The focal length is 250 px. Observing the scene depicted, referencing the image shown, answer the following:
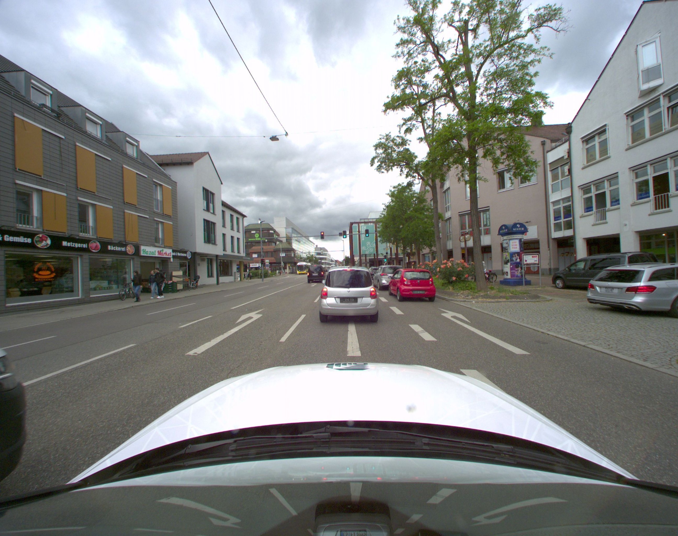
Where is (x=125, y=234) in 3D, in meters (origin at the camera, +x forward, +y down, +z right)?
(15.80, -1.99, -13.60)

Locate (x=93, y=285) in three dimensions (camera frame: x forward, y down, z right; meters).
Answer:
(15.66, 1.19, -15.43)

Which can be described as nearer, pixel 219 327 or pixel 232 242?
pixel 219 327

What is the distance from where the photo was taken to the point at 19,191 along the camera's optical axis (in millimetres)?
10969

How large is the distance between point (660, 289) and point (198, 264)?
32.8m

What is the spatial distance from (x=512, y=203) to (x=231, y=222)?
117 feet

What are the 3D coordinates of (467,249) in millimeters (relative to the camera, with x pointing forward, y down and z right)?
(20137, -1346, 9832)

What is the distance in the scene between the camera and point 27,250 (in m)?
11.0

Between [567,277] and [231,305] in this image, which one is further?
[567,277]

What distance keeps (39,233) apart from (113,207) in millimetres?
4242

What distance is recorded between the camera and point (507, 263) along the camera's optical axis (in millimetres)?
17197

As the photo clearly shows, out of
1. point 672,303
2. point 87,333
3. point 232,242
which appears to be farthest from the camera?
point 232,242

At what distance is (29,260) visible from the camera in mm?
15662

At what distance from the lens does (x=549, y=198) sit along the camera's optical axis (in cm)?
2287

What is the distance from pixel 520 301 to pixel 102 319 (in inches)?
614

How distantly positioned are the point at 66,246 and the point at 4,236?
222 cm

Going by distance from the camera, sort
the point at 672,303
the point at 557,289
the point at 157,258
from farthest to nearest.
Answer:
the point at 157,258, the point at 557,289, the point at 672,303

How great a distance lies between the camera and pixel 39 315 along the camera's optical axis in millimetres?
10425

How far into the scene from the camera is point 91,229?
13965 mm

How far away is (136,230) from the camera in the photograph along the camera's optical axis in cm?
1669

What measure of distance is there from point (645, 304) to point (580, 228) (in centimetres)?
1529

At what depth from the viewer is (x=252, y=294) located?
1571 cm
